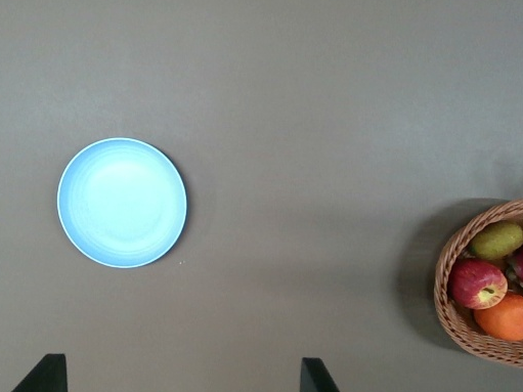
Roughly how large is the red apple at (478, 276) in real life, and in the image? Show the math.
Real span ≈ 6.9 cm
Edge pixels: (478, 259), (478, 308)
Span in pixels = 308 - 259 = 49 px
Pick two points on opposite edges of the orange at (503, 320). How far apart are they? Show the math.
Real span ≈ 5.7 cm
Edge pixels: (503, 299), (503, 339)
Span in pixels = 339 - 299 = 40 px
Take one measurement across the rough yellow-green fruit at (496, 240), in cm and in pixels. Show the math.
Real span ≈ 4.6 cm
Edge pixels: (488, 226), (505, 255)
Span in pixels = sqrt((505 - 488)^2 + (255 - 226)^2) = 34 px
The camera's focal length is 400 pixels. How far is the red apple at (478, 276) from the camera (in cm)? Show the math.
Depth = focal length * real span / span in pixels = 400 * 6.9 / 49 = 56.3 cm
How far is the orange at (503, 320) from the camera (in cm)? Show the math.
Depth = focal length * real span / span in pixels = 400 * 5.7 / 40 = 57.0 cm
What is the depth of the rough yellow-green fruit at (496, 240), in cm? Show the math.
Depth = focal length * real span / span in pixels = 400 * 4.6 / 34 = 54.1 cm
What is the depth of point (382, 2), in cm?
55.9
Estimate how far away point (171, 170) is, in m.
0.593
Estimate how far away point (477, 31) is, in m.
0.560
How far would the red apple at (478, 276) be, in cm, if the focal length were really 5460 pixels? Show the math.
Depth = focal length * real span / span in pixels = 5460 * 6.9 / 49 = 768.9 cm
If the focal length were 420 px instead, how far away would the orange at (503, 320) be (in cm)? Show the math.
Depth = focal length * real span / span in pixels = 420 * 5.7 / 40 = 59.9 cm
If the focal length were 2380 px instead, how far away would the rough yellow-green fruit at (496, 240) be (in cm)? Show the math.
Depth = focal length * real span / span in pixels = 2380 * 4.6 / 34 = 322.0 cm
